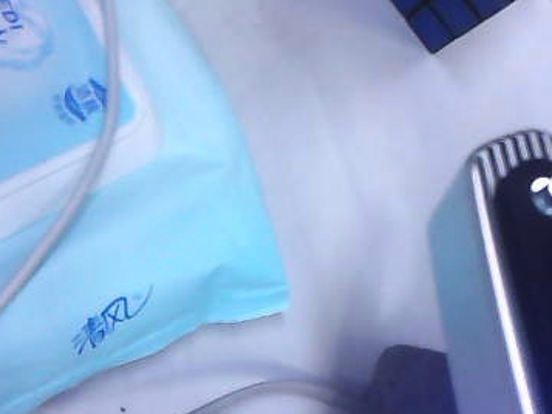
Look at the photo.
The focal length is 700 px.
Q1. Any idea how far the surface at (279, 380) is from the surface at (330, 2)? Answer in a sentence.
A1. It's about 5.8 in.

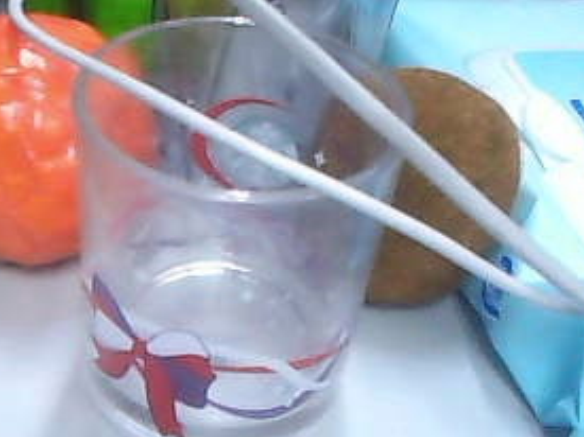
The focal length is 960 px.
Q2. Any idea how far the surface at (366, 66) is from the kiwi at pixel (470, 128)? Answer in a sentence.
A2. It's about 1.7 in.

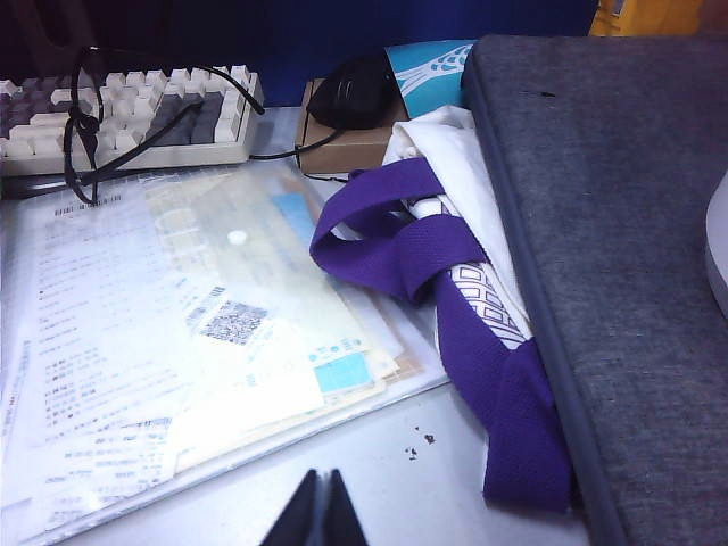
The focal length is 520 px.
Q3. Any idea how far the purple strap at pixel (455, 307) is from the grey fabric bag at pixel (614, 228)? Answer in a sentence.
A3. It's about 3.3 in.

